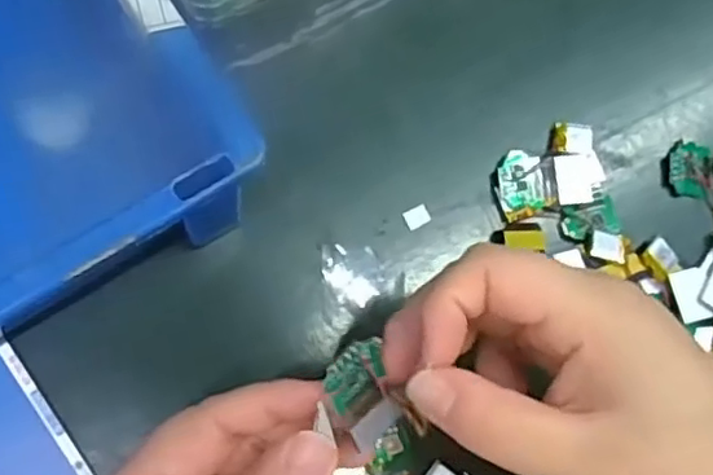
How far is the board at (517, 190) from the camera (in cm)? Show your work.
Opposite edges: (517, 149), (517, 221)
Actual size ≈ 3.2 cm
Apparent size = 221 − 149 = 72 px
Focal length ≈ 740 px
Distance = focal length × actual size ÷ apparent size = 740 × 3.2 ÷ 72 = 32.9 cm
